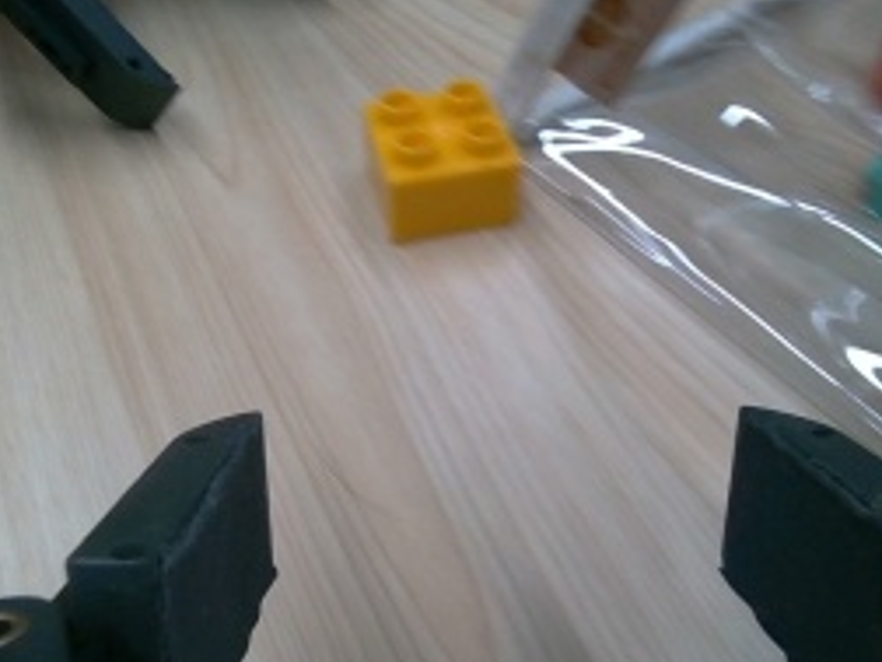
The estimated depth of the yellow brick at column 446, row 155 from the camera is 17.3 centimeters.
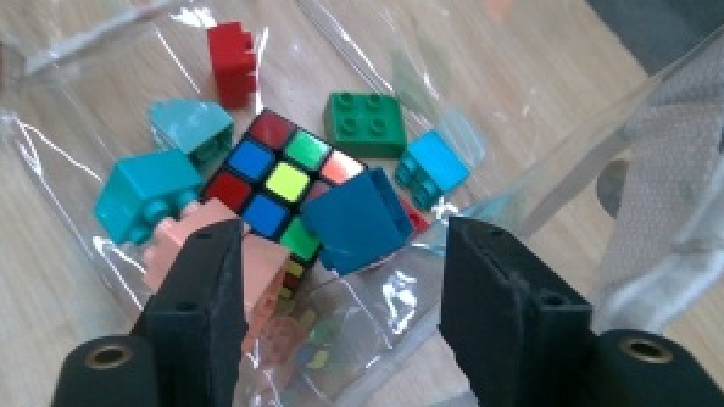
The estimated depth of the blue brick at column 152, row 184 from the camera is 19.9 centimeters.
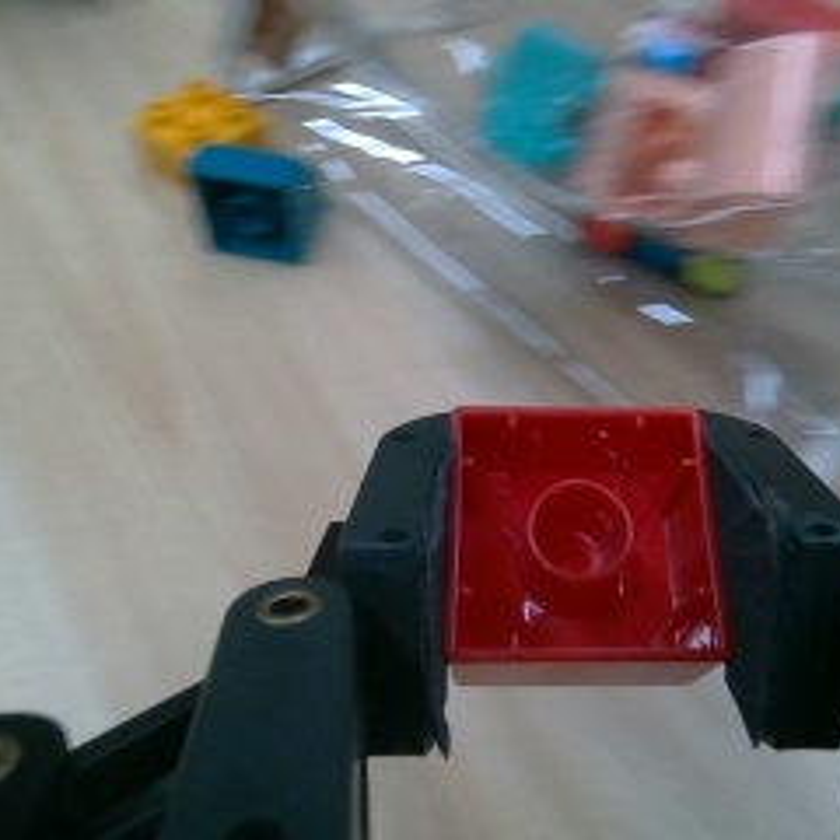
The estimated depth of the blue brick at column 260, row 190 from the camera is 22.2 centimeters.
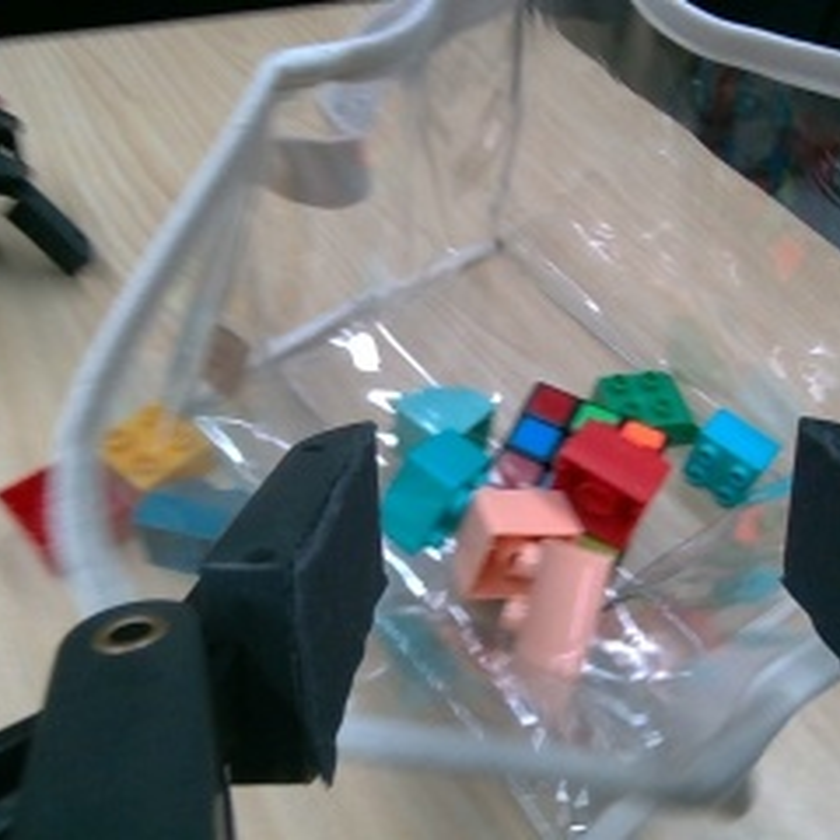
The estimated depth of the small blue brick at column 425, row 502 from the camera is 24.2 centimeters.
